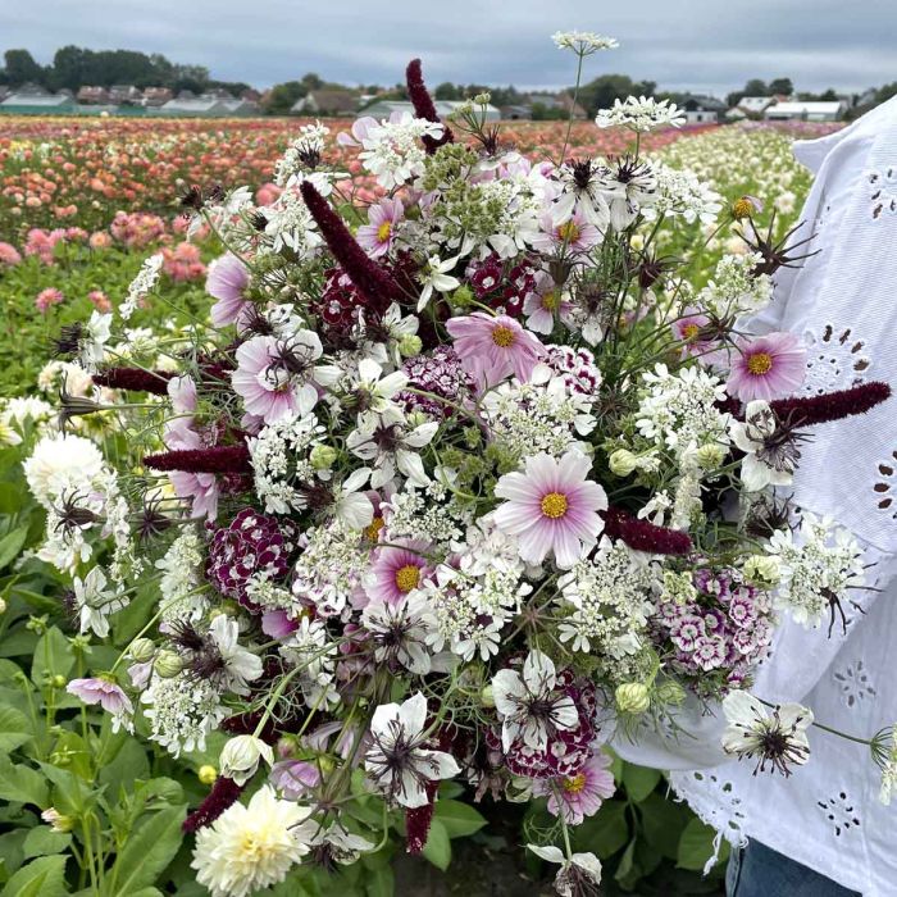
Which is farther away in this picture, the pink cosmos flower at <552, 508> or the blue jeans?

The blue jeans is further away.

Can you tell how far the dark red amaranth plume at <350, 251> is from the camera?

About 87.2 cm from the camera.

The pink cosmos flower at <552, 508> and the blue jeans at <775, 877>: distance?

Roughly 55.8 cm.

